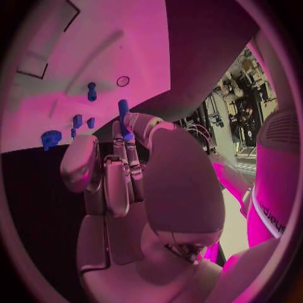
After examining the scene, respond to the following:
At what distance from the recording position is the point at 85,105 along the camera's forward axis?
130 millimetres

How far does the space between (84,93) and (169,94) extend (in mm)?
221

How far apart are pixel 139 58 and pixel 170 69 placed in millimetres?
70

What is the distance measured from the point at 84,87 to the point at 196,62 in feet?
0.687

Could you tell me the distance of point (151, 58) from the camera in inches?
4.03

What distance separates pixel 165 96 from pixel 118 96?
5.80 inches

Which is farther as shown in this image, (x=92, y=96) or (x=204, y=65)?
(x=204, y=65)

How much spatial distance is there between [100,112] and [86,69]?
11.5cm

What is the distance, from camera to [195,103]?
1.201ft

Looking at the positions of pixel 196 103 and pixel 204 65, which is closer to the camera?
pixel 204 65

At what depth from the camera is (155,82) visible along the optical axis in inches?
6.34

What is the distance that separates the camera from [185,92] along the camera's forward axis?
0.787ft

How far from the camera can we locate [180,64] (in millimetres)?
125

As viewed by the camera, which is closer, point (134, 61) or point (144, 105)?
point (134, 61)

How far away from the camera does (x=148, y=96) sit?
0.207 metres

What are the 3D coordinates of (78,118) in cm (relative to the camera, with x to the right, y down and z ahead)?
(-14.9, -5.5, 13.9)

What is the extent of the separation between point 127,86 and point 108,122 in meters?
0.150

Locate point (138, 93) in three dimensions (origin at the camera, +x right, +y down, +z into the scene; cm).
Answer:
(-2.6, -10.5, 17.8)

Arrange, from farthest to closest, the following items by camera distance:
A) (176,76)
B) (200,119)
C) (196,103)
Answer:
(200,119) → (196,103) → (176,76)

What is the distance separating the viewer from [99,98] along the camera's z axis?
13.5 centimetres

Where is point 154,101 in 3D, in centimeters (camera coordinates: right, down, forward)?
(1.6, -12.3, 24.5)

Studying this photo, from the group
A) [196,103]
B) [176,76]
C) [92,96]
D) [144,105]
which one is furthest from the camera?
[196,103]

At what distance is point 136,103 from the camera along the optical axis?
0.216 m
